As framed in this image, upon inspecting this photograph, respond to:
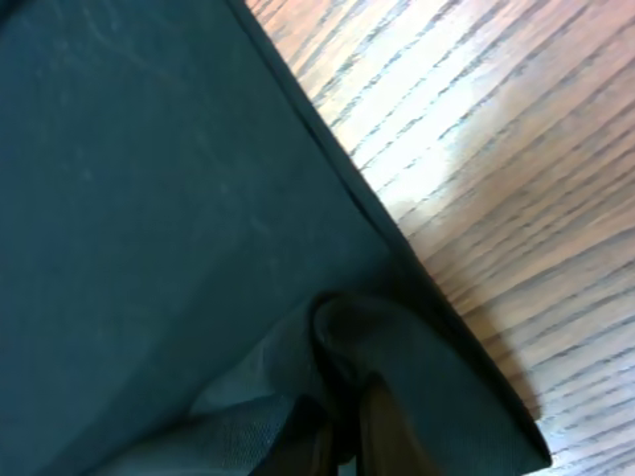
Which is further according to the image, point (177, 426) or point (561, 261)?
point (177, 426)

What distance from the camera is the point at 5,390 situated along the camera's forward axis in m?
0.245

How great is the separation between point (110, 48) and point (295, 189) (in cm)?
9.8

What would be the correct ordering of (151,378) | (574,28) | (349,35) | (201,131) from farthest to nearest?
(151,378) → (201,131) → (349,35) → (574,28)

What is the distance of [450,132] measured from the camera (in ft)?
0.464

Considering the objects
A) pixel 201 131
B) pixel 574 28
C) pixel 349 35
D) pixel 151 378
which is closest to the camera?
pixel 574 28

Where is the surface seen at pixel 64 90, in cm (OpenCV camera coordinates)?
(-11.0, -6.4, 19.3)

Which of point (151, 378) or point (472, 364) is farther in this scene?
point (151, 378)

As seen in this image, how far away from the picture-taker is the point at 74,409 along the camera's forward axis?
0.229 m

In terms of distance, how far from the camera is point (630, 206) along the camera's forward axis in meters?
0.127

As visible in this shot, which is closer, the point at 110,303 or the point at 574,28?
the point at 574,28

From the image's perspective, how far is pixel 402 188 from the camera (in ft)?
0.494

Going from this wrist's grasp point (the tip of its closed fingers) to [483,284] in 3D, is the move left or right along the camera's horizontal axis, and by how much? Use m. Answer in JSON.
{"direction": "right", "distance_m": 0.052}

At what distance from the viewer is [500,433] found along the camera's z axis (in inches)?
5.93

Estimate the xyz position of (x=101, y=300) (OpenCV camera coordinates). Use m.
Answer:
(-0.102, 0.030, 0.210)

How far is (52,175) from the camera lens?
0.205m

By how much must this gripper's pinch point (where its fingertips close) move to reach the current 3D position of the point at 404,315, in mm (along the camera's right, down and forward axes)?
(26, -6, 63)

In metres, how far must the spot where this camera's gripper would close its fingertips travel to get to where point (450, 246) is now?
0.075

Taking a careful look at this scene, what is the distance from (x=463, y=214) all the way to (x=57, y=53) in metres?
0.183

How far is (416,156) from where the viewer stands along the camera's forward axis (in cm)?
14.7

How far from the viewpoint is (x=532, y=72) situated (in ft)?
0.424

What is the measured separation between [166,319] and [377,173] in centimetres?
11.6

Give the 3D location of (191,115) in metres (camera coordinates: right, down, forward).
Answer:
(-0.050, -0.049, 0.174)

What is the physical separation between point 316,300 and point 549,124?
102 mm

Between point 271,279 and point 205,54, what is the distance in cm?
9.1

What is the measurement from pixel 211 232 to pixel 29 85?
0.109 meters

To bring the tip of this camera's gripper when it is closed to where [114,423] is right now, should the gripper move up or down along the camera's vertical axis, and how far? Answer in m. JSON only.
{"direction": "down", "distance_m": 0.059}
